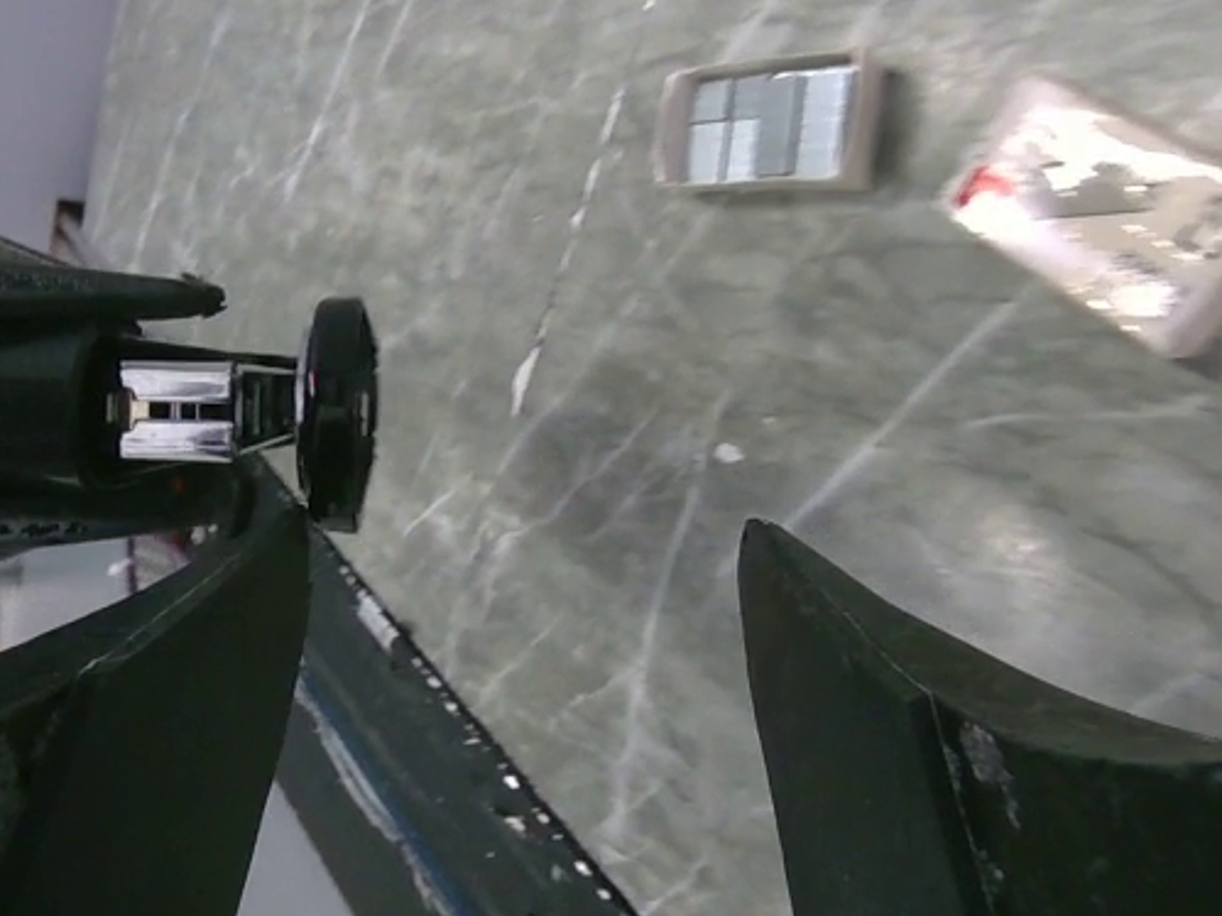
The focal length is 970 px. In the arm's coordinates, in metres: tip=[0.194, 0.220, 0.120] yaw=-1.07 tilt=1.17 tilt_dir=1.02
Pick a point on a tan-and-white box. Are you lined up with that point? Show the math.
Tan-and-white box: pixel (1127, 211)
Going straight down, the gripper lands at: (899, 520)
Gap right in the picture: about 0.055 m
Gap up in the picture: about 0.057 m
Picture right, in the arm's axes = (cos(yaw), sin(yaw)) = (cos(-1.07), sin(-1.07)) = (0.480, -0.877)
Picture up, in the arm's axes = (-sin(yaw), cos(yaw)) = (0.877, 0.480)
Move = gap right * picture right + gap up * picture up = 0.055 * (0.480, -0.877) + 0.057 * (0.877, 0.480) = (0.076, -0.021) m
New position = tip + move = (0.194, 0.220) + (0.076, -0.021) = (0.270, 0.199) m
Length of the move = sqrt(0.076^2 + (-0.021)^2) = 0.079 m
Lined up (within 0.02 m)? 0.079 >= 0.02, so no
